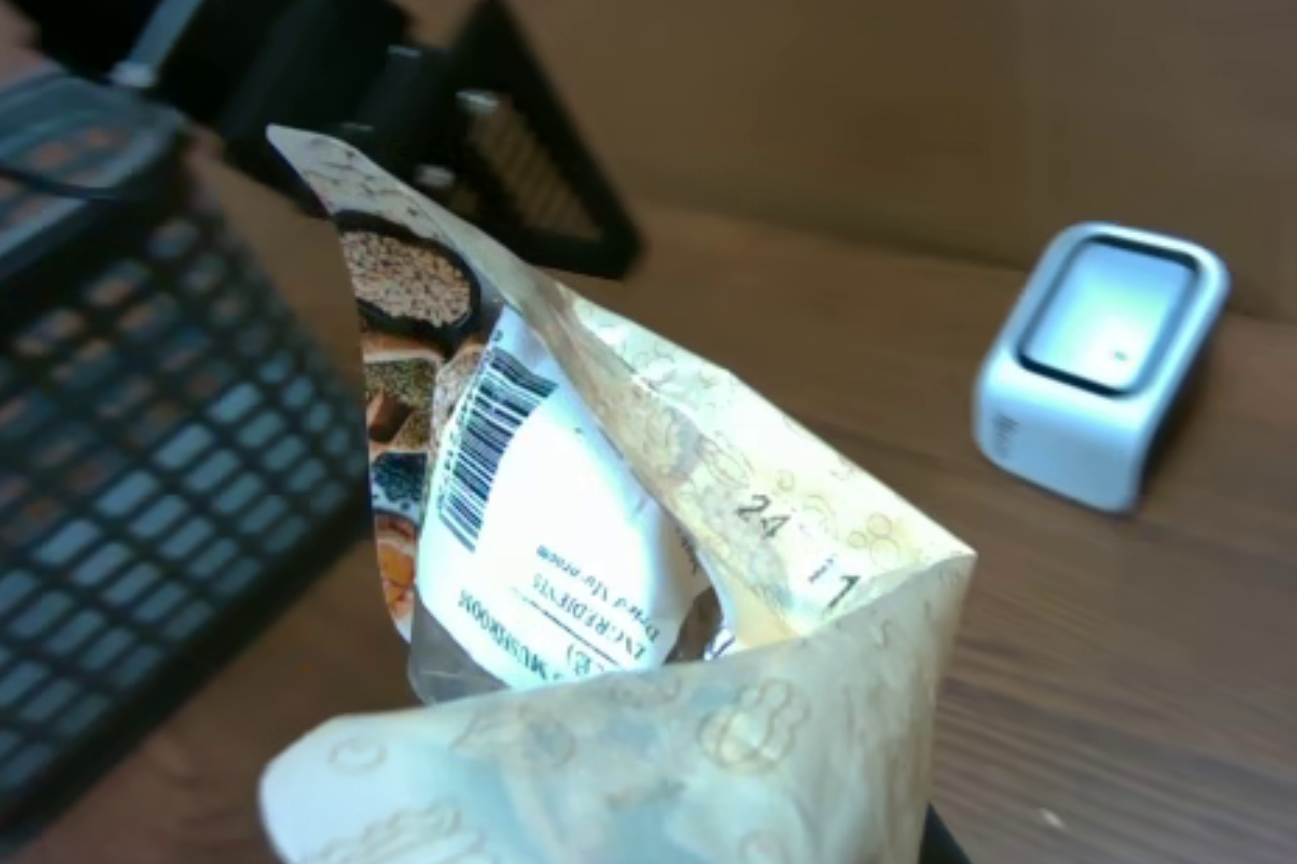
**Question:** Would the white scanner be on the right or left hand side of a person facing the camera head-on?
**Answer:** left

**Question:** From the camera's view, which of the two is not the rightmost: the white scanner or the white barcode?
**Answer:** the white barcode

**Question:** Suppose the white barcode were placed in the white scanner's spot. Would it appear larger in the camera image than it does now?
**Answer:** no

